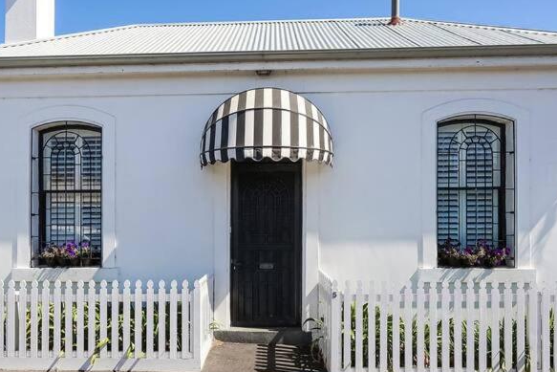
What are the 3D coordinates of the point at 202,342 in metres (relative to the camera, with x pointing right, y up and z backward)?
(-0.97, -1.96, -5.92)

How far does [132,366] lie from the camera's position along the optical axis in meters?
5.64

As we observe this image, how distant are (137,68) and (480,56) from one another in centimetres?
502

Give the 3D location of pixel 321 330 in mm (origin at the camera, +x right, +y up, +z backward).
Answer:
(558, -1927, -6426)

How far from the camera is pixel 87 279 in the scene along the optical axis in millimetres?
6952

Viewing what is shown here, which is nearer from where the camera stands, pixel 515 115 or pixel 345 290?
pixel 345 290

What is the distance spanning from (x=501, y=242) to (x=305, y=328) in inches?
126

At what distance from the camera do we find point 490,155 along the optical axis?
7.43 metres

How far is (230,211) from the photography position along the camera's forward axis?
7.06 meters

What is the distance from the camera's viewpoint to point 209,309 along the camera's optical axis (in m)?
6.75

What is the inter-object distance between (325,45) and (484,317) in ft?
15.4

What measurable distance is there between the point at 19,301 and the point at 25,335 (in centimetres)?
43

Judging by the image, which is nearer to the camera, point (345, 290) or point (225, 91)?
point (345, 290)

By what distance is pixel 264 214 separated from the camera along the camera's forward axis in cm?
717

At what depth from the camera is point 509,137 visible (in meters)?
7.36

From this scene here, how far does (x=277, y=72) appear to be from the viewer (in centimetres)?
717

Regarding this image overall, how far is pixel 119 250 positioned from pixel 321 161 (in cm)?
329

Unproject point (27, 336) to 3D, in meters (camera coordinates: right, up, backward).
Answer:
(-3.20, -1.90, -5.84)

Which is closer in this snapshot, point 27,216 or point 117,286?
point 117,286

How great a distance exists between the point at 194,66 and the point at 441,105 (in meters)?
3.71

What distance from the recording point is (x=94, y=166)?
7.36 metres
